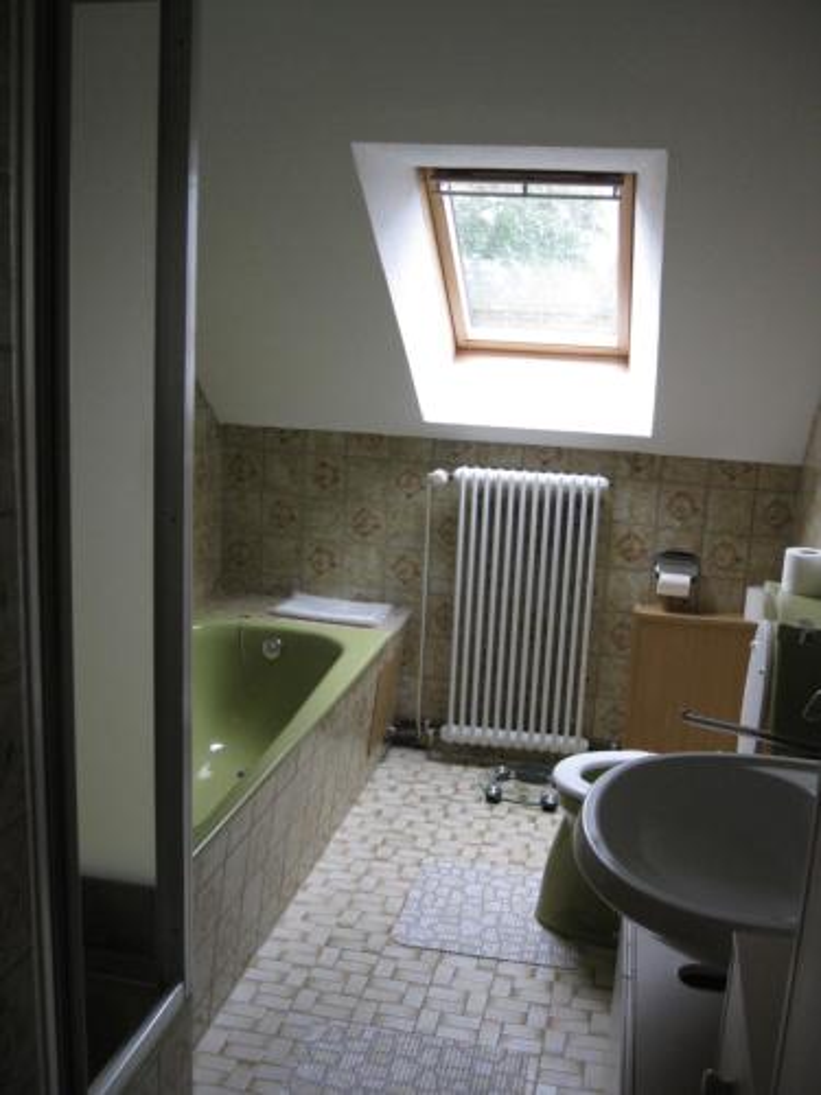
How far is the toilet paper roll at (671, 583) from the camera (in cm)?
352.5
